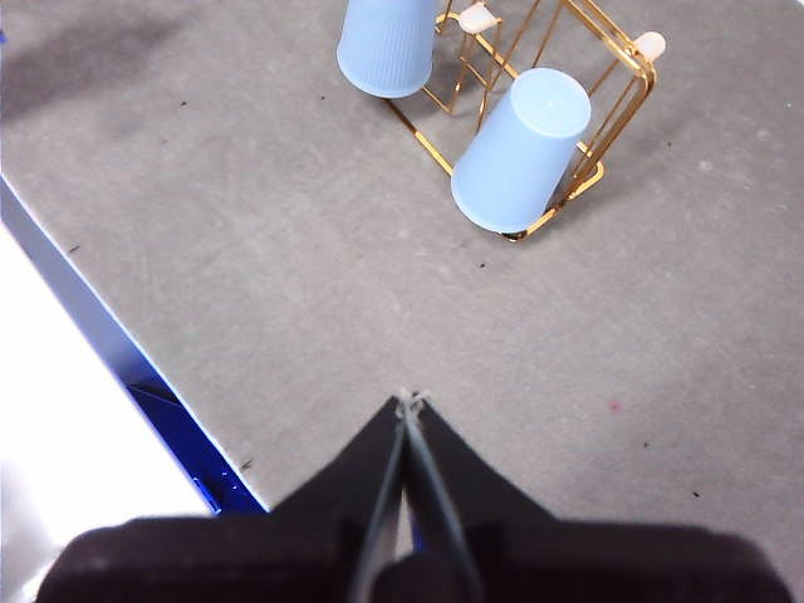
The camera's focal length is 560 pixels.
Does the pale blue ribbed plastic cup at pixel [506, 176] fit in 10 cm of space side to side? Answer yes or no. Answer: Yes
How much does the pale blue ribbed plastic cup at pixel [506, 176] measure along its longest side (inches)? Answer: 4.9 in
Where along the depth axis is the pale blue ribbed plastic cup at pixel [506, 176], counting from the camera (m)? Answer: 0.401 m
